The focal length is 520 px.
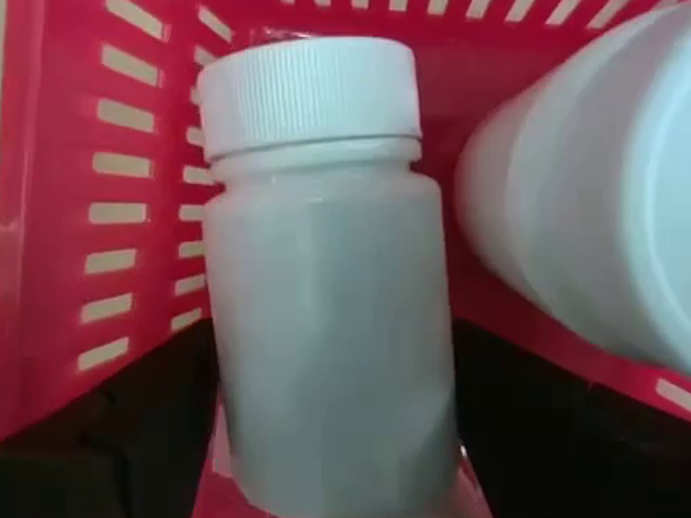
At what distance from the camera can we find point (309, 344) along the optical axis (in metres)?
0.079

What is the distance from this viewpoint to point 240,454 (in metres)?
0.087

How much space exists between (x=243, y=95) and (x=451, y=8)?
54mm

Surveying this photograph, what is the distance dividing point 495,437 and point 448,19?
0.270 ft

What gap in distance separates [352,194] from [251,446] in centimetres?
4.4

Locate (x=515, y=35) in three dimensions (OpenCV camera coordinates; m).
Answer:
(0.035, -0.047, 0.113)

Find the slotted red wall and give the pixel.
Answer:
(128, 213)

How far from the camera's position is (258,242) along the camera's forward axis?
3.06 inches

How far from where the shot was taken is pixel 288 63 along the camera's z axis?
0.244 ft

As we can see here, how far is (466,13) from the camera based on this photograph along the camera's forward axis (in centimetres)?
10.9

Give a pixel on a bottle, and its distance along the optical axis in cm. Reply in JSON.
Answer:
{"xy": [320, 275], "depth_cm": 7.7}

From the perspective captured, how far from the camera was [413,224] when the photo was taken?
81mm

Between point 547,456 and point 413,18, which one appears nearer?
point 547,456

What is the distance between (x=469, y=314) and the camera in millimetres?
125

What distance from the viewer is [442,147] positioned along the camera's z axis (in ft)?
0.392

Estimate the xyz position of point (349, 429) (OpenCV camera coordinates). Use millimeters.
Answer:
(0, 26, 80)

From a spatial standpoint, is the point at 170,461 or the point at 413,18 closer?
the point at 170,461

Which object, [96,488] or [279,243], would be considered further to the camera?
[279,243]

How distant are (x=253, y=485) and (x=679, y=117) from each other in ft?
0.252
